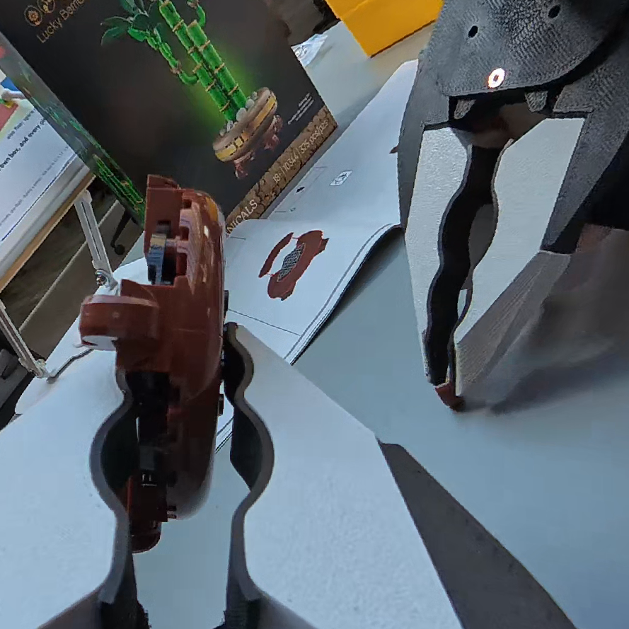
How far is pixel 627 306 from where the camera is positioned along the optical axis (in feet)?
0.835

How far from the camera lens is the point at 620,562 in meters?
0.185

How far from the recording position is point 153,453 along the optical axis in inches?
4.17

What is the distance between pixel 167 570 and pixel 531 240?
0.730ft

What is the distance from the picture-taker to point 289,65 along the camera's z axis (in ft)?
1.756

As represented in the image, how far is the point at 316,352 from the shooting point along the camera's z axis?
0.341m

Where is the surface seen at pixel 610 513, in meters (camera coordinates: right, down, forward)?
(0.089, 0.065, 0.197)

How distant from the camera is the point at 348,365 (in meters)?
0.318

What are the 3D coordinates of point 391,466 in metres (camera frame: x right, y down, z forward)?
(0.011, 0.025, 0.092)

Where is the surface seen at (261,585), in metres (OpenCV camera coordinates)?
(-0.007, 0.034, 0.068)

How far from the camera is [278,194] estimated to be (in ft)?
1.797

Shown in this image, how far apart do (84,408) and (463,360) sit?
0.173 m

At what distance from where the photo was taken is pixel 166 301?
0.102 m

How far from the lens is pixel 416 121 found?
26.2 centimetres
